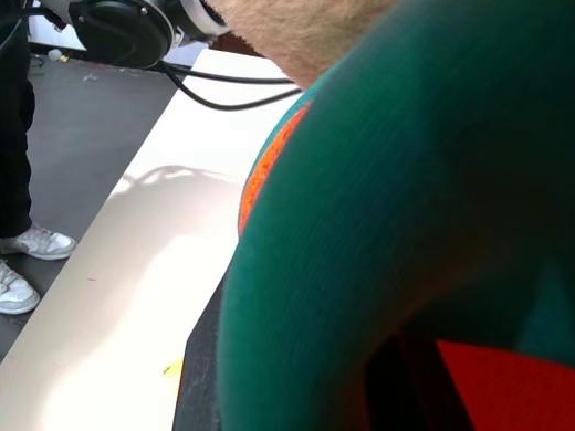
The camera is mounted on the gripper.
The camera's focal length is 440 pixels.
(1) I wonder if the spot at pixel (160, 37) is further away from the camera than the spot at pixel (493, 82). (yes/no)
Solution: yes
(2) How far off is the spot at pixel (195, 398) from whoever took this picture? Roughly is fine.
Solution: 6 centimetres
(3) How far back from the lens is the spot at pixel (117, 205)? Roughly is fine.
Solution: 33 centimetres
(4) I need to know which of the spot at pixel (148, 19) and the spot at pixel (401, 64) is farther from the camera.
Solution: the spot at pixel (148, 19)
